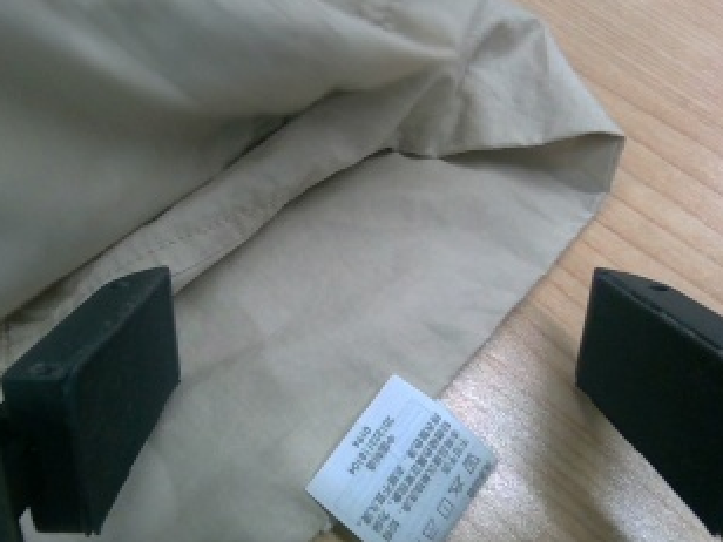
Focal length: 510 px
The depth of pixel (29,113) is 0.079m.
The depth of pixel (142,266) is 0.095m.
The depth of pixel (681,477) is 0.070m.
